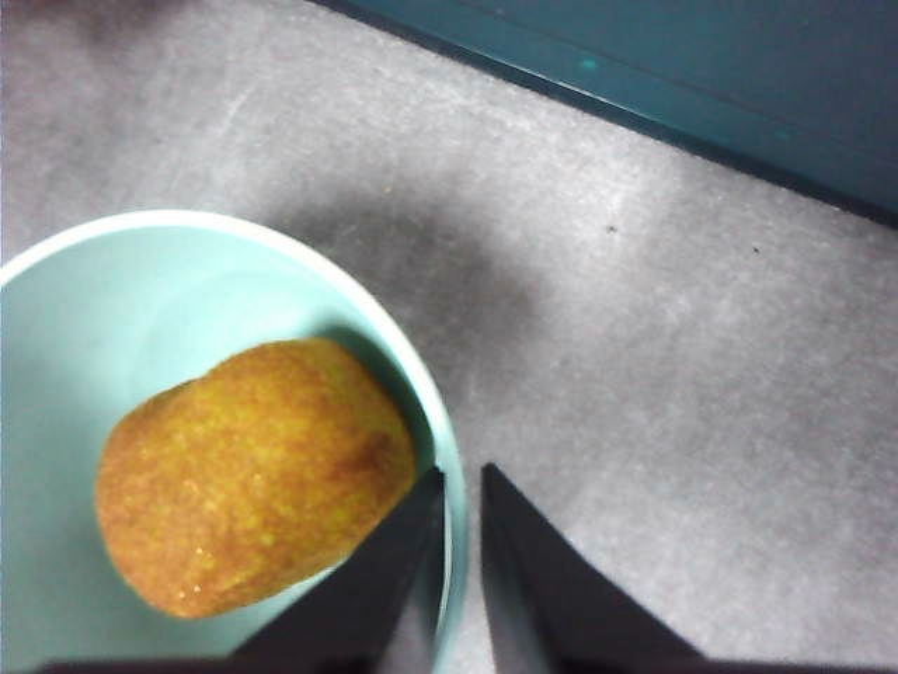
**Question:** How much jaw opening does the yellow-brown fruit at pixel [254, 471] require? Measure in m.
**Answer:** 0.047 meters

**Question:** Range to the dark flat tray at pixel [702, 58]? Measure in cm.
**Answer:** 15.5 centimeters

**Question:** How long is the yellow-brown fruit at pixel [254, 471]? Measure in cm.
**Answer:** 6.7 centimeters

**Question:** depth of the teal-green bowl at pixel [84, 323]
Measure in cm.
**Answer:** 14.0 centimeters

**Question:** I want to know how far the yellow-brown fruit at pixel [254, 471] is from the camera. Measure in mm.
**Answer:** 123 millimeters

